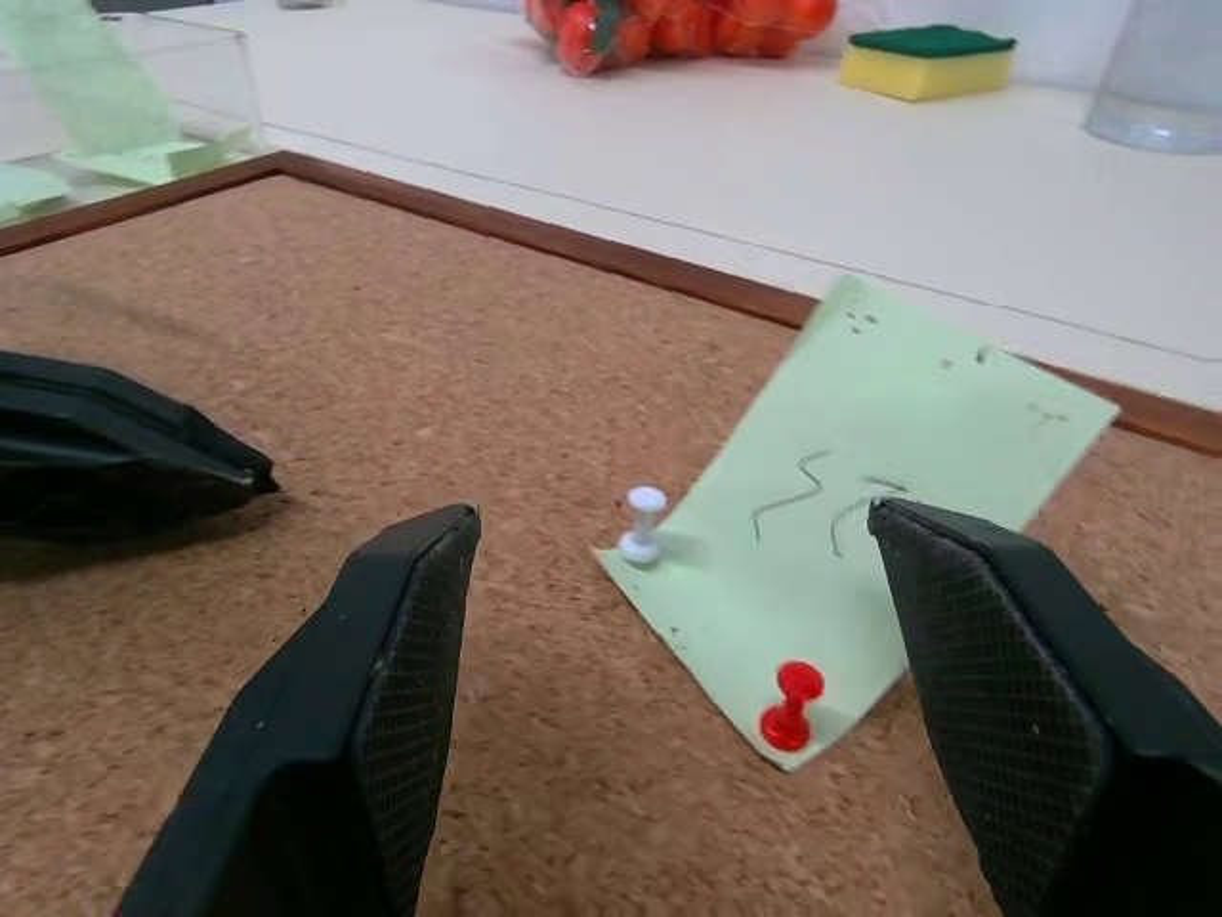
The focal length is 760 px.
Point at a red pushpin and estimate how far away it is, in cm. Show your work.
Pixel: (791, 707)
Edges: (779, 750), (803, 662)
Apparent size = √((803 − 779)² + (750 − 662)²) = 91 px
Real size ≈ 1.4 cm
Depth = focal length × real size / apparent size = 760 × 1.4 / 91 = 11.7 cm
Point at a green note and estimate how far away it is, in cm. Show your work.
Pixel: (896, 480)
Edges: (695, 677), (990, 343)
Apparent size = √((990 − 695)² + (677 − 343)²) = 446 px
Real size ≈ 7.2 cm
Depth = focal length × real size / apparent size = 760 × 7.2 / 446 = 12.3 cm
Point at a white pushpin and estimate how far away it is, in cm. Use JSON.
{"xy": [646, 522], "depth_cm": 13.3}
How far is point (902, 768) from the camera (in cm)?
10.7
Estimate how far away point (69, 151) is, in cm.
30.1
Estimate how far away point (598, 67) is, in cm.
50.4
